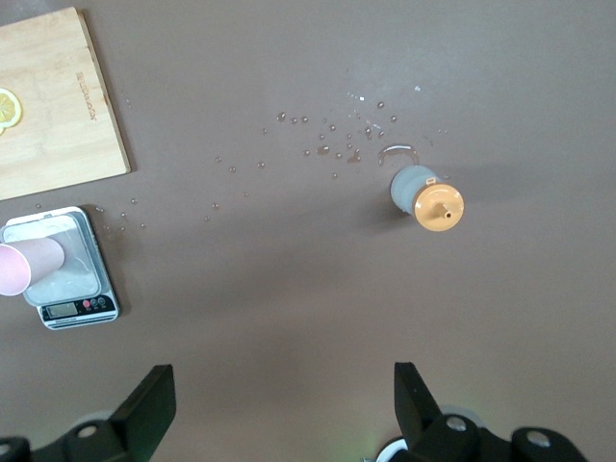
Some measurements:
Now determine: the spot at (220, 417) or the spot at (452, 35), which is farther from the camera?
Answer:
Probably the spot at (220, 417).
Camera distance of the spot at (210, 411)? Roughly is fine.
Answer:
Depth: 70 cm.
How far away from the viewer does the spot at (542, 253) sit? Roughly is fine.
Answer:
Approximately 57 cm.
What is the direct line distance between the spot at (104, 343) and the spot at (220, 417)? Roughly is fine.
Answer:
Roughly 26 cm.
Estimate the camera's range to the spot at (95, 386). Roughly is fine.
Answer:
I'd estimate 71 cm.
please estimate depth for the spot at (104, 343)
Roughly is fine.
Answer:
Roughly 68 cm.
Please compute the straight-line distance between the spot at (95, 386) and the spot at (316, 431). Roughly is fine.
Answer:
They're about 43 cm apart.
